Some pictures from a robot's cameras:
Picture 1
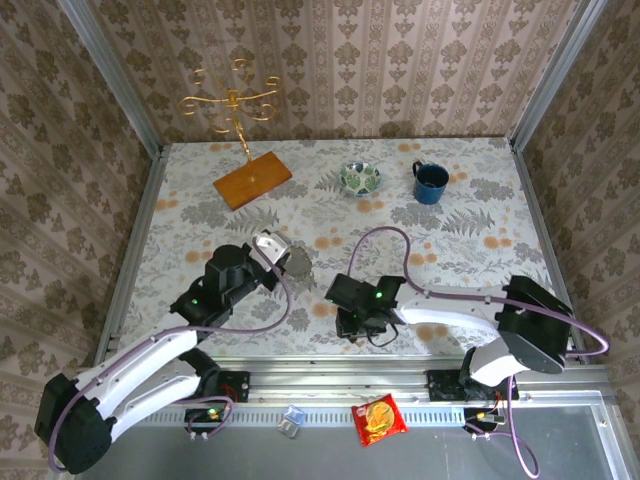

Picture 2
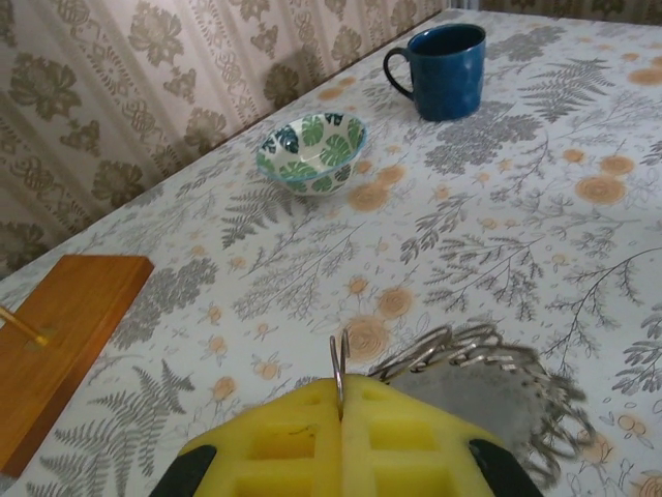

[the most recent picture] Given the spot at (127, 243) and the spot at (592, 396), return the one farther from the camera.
the spot at (127, 243)
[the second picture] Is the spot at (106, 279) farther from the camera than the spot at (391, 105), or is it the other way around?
the spot at (391, 105)
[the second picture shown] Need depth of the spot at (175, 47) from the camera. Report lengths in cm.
51.1 cm
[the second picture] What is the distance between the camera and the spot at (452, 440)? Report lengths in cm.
6.4 cm
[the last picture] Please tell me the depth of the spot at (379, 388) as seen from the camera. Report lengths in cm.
8.3 cm
